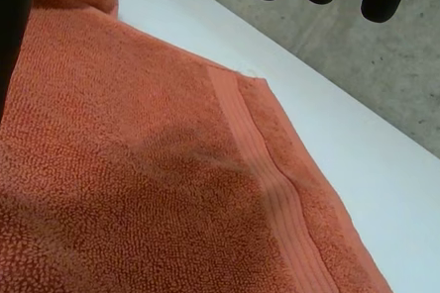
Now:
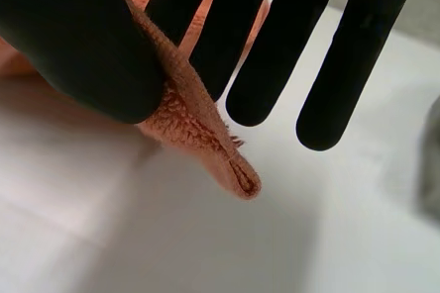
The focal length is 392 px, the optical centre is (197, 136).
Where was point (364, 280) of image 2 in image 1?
out of view
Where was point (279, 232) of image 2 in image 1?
out of view
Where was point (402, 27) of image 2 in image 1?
out of view
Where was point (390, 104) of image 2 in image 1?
out of view
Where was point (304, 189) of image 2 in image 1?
out of view
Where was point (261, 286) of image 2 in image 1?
out of view
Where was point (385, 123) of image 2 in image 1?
out of view
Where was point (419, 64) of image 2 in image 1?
out of view
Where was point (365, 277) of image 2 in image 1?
out of view
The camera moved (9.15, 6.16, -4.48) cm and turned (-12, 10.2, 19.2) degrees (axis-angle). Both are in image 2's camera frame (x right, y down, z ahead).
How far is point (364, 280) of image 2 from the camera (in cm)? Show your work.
In image 1: out of view, so can't triangulate
Estimated depth ≈ 26.9 cm
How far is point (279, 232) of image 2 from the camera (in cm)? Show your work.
In image 1: out of view, so can't triangulate
Estimated depth ≈ 28.1 cm
